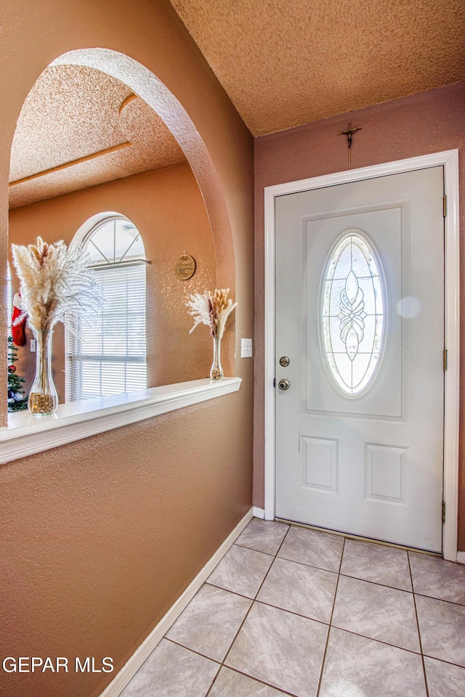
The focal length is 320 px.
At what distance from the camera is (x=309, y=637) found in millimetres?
1319

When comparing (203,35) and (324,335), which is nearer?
(203,35)

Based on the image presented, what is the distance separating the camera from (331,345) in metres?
2.04

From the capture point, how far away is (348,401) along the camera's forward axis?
201 cm

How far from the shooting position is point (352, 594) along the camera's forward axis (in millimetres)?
1548

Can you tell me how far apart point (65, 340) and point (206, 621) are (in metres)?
2.58

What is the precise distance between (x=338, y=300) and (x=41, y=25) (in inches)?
68.7

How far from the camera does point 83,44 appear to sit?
99 cm

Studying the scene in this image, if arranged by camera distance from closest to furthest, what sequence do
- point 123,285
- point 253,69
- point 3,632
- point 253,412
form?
point 3,632 < point 253,69 < point 253,412 < point 123,285

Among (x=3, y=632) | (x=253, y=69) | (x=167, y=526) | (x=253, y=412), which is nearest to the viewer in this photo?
(x=3, y=632)

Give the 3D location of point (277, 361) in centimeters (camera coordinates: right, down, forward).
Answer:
(30, 9, 219)

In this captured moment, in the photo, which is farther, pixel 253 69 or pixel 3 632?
pixel 253 69

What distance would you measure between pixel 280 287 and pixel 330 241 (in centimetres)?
42

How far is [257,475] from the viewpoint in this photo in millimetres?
2248

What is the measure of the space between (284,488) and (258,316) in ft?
3.85

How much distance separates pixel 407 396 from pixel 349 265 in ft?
2.79

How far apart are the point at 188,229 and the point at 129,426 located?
175cm

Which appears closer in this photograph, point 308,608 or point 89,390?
point 308,608

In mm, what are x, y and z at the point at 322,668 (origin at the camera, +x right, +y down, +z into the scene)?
(334, 1183, 1194)

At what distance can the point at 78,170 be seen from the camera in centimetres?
256

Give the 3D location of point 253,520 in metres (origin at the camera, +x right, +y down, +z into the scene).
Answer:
(0.14, 1.18, 2.21)

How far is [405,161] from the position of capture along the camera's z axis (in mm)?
1849

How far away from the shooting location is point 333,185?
2.02 metres
